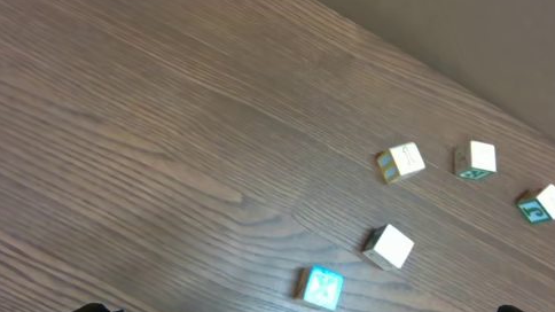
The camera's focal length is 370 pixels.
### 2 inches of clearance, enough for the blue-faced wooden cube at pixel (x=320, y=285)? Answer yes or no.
yes

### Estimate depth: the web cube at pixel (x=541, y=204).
15.7 inches

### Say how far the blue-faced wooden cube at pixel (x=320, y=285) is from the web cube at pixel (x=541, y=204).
10.5 inches

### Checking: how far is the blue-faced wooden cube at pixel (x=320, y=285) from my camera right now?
12.5 inches

